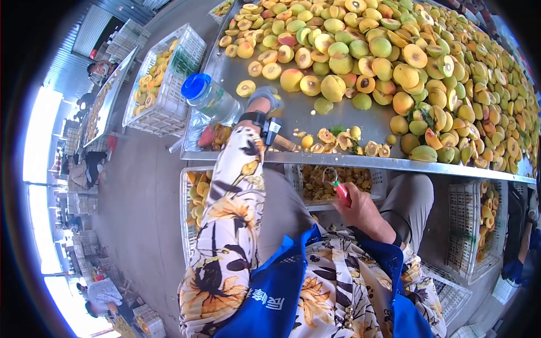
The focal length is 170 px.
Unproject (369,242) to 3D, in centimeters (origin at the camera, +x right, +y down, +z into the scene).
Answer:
(16.8, 13.7, 30.4)

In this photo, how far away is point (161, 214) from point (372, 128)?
149.2 cm

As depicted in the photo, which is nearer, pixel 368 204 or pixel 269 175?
pixel 368 204

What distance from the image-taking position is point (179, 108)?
1.899 ft

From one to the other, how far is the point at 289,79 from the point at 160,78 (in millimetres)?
526

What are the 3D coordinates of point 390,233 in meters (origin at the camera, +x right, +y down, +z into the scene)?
(0.204, 0.117, 0.283)

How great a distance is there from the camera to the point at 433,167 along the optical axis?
0.319 m

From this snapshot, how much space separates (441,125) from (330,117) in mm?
318

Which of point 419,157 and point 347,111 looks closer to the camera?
point 419,157

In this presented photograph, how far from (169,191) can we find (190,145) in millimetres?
847

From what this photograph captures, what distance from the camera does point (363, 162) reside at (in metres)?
0.368

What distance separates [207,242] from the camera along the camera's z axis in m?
0.194

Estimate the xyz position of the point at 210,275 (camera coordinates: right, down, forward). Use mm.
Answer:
(-87, 115, 159)

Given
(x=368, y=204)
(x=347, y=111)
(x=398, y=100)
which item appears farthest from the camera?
(x=347, y=111)

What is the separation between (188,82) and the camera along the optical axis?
1.055 ft

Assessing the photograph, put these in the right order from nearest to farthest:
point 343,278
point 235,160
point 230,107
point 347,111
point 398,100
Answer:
point 343,278
point 235,160
point 398,100
point 347,111
point 230,107

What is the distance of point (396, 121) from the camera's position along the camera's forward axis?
0.373 m

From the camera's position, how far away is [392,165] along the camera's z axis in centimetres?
35.2

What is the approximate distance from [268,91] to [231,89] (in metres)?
0.279

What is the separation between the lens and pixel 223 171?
27.0 centimetres

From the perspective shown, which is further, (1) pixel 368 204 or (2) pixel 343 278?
(1) pixel 368 204

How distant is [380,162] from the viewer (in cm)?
35.6

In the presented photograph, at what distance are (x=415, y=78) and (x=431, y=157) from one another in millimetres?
199
